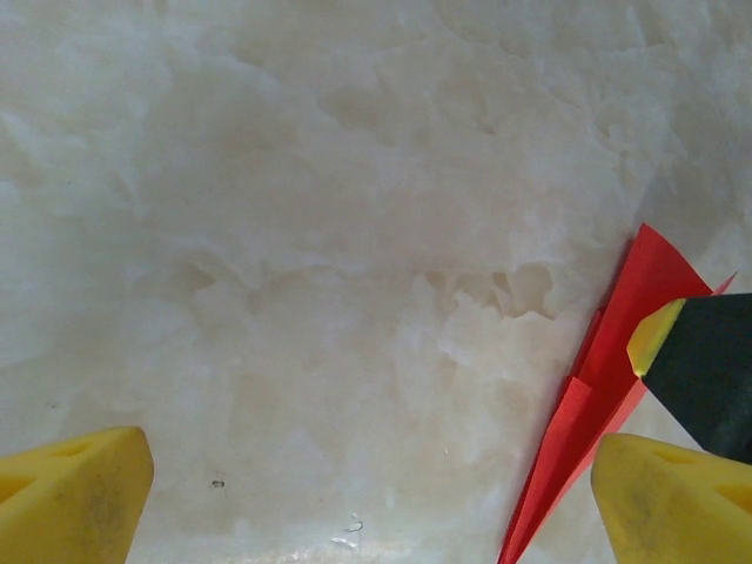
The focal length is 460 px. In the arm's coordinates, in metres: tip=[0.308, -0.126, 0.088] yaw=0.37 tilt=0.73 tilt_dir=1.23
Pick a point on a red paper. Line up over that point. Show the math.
Red paper: at (602, 390)
Where the gripper would land: (260, 399)
Error right in the image ≈ 0.175 m
Error up in the image ≈ -0.008 m
Image right, in the arm's axes = (cos(yaw), sin(yaw)) = (cos(0.37), sin(0.37)) = (0.932, 0.362)
Image up, in the arm's axes = (-sin(yaw), cos(yaw)) = (-0.362, 0.932)
Move = error right × image right + error up × image up = 0.175 × (0.932, 0.362) + (-0.008) × (-0.362, 0.932) = (0.166, 0.056) m
New position = tip + move = (0.308, -0.126) + (0.166, 0.056) = (0.474, -0.070) m
Distance to move = √(0.166² + 0.056²) = 0.175 m
Lined up before the move (within 0.02 m)? 0.175 ≥ 0.02, so no
